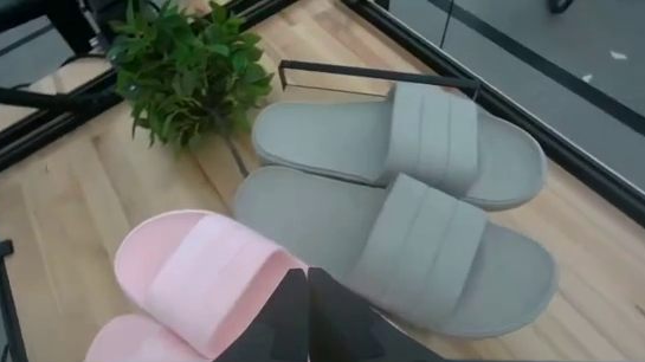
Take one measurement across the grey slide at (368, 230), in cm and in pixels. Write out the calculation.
Actual size: about 25.4 cm
Edge pixels: (249, 176), (542, 311)
Apparent size = sqrt((542 - 249)^2 + (311 - 176)^2) = 323 px
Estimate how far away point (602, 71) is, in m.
1.461
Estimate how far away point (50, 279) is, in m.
0.559
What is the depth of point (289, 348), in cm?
6.2
